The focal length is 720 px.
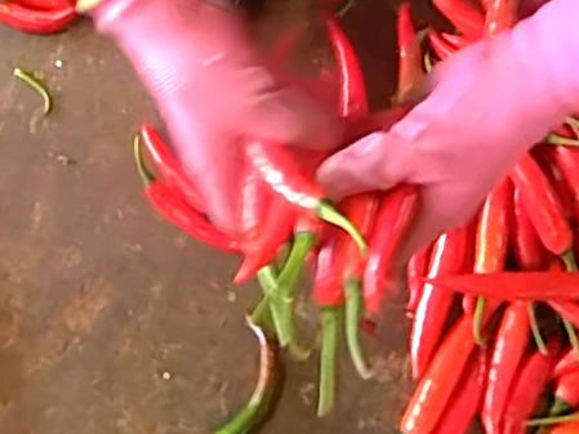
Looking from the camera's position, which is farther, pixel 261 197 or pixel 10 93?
pixel 10 93

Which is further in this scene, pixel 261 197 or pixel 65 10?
pixel 65 10

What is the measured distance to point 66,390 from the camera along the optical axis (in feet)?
1.614

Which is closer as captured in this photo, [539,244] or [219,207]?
[219,207]

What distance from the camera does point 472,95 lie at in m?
0.353

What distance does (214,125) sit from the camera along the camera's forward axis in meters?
0.376

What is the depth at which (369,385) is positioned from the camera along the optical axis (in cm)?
52.4

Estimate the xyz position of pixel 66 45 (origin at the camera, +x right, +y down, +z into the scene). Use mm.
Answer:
(-174, -134, 543)

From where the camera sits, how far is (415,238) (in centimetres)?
38.9

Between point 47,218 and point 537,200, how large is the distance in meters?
0.346

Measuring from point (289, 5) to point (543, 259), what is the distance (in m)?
0.269

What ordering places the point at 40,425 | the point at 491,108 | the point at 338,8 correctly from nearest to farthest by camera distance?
the point at 491,108 < the point at 40,425 < the point at 338,8

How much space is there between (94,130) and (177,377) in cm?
19.5

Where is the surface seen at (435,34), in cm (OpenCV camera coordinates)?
(11.1, -14.3, 58.5)

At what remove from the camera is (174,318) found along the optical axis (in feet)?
1.695

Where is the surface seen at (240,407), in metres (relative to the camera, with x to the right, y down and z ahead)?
(-0.035, 0.132, 0.505)

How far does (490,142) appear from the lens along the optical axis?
1.163ft

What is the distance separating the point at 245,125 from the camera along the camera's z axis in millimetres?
370

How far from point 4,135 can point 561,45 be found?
38.3 cm

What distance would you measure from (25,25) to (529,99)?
1.231 feet

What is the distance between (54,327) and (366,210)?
252 millimetres

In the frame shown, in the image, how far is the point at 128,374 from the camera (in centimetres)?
50.3

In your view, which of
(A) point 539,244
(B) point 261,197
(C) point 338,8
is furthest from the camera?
(C) point 338,8
